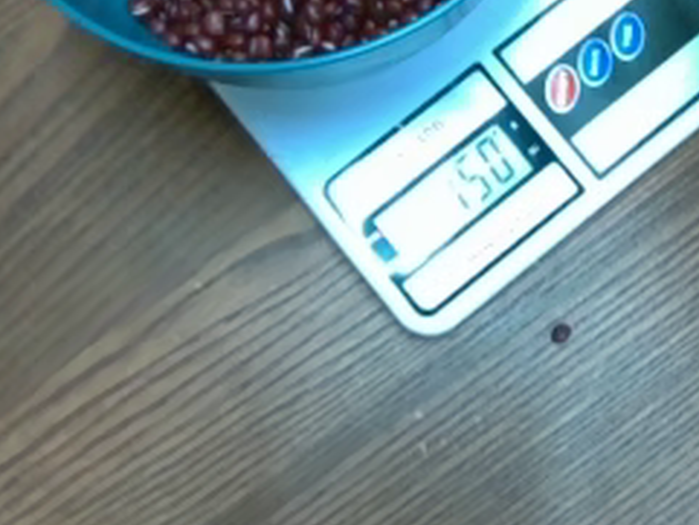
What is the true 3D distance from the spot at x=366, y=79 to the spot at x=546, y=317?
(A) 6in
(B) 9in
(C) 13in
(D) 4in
(D) 4in
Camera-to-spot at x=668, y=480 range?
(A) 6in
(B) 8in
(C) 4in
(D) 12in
(D) 12in
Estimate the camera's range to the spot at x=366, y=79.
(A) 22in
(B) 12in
(B) 12in
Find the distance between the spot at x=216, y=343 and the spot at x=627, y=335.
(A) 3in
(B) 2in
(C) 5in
(C) 5in
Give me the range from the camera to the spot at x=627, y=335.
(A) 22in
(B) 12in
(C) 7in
(B) 12in
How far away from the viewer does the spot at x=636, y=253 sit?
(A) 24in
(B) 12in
(B) 12in
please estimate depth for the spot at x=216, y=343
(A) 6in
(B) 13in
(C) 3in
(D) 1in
(B) 13in
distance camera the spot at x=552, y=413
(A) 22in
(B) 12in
(B) 12in
